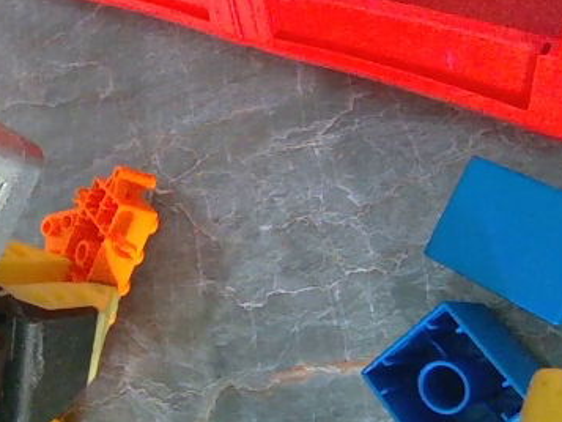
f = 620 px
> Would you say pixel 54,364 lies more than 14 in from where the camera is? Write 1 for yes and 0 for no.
0
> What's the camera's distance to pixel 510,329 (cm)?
19.9 cm
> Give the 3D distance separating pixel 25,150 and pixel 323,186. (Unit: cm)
11.5 cm
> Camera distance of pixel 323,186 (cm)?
23.9 cm
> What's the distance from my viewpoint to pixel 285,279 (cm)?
24.3 cm
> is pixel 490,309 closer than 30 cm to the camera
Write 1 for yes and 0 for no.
1
